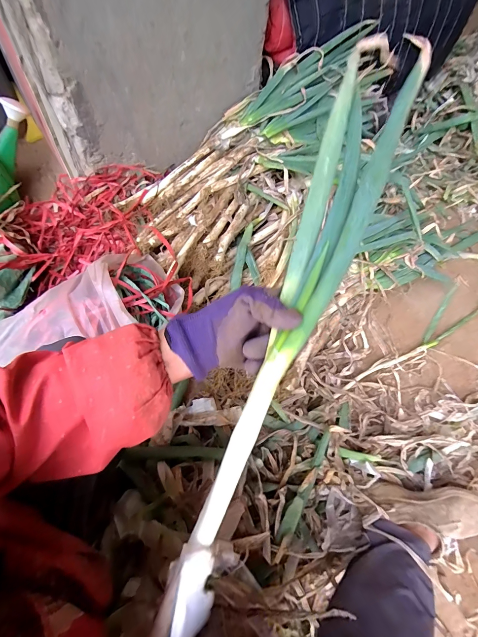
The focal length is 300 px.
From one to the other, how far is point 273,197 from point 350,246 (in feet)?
1.876

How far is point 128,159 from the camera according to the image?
91.6 centimetres

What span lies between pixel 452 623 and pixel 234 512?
0.454m

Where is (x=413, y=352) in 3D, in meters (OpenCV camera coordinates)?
(0.448, 0.089, 0.828)

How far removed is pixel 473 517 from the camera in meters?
0.609

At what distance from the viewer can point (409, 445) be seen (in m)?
0.696

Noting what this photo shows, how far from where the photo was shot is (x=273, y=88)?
862mm

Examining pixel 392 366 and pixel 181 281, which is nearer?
pixel 181 281

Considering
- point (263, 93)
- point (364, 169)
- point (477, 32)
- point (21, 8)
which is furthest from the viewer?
point (477, 32)

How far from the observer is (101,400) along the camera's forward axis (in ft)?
0.814

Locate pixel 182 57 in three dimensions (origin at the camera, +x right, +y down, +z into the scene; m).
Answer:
(-0.147, -0.666, 0.738)

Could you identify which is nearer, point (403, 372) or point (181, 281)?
point (181, 281)

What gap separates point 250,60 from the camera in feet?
2.744

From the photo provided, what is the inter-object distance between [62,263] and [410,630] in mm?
1008

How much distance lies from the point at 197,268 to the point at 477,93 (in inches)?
48.17

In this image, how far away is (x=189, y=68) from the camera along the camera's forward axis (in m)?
0.769

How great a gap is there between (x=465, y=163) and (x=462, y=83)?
303 mm

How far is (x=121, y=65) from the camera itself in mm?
678

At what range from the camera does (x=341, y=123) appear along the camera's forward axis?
28.4 cm

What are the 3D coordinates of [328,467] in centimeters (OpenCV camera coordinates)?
(16.8, 28.8, 60.6)

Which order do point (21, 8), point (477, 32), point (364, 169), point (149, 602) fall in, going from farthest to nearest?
1. point (477, 32)
2. point (21, 8)
3. point (149, 602)
4. point (364, 169)

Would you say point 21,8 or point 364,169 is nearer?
point 364,169

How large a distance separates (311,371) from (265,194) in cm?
46.7
